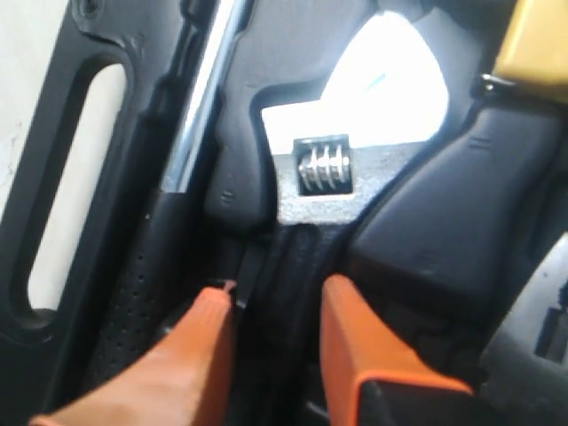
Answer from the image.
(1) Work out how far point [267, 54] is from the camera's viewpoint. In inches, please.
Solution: about 4.7in
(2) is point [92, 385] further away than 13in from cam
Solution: nope
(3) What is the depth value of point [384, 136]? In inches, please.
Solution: about 4.2in
